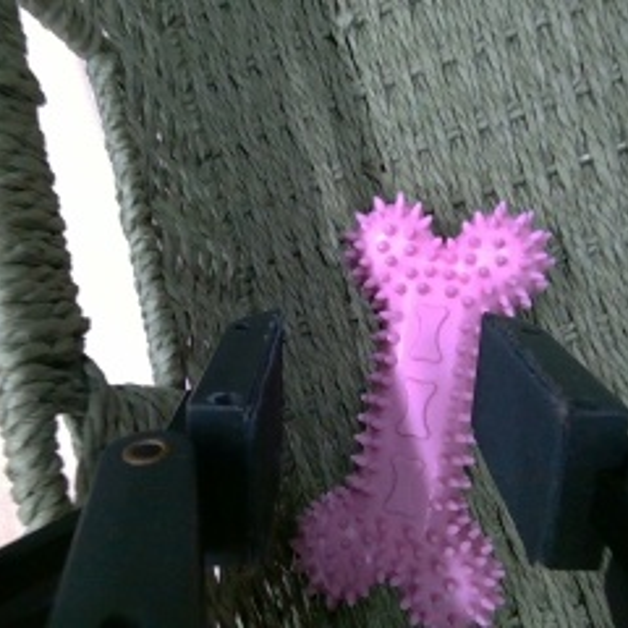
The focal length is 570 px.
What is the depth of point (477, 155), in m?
0.183
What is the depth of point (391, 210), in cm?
16.1
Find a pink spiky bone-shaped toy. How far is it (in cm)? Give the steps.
Pixel: (391, 529)
Endpoints: (396, 584), (446, 239)
Apparent size = √((446 − 396)² + (584 − 239)²) = 349 px
Actual size ≈ 9.4 cm
Distance from the camera = focal length × actual size / apparent size = 570 × 9.4 / 349 = 15.4 cm
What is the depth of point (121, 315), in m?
0.210
